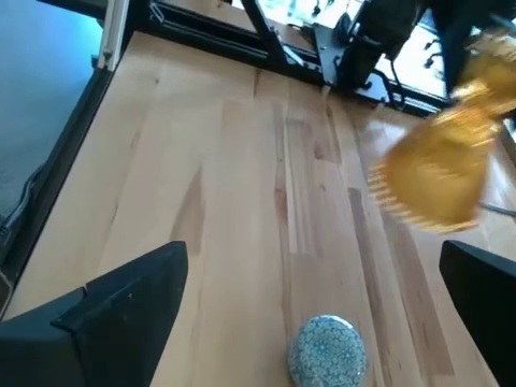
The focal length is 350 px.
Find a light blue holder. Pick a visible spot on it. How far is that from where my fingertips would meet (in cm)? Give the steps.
Where the fingertips would meet: pixel (321, 253), depth ≈ 10.9 cm
Light blue holder: pixel (328, 359), depth ≈ 27.7 cm
Forward = object depth - fingertip depth = 27.7 - 10.9 = 16.8 cm
Right of the fingertips ≈ 2.2 cm
Down from the fingertips ≈ 11.4 cm
Total distance = √(forward² + right² + down²) = √(16.8² + 2.2² + 11.4²) = 20.4 cm
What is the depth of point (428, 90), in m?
0.716
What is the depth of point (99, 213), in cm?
32.5
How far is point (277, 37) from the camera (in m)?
0.542
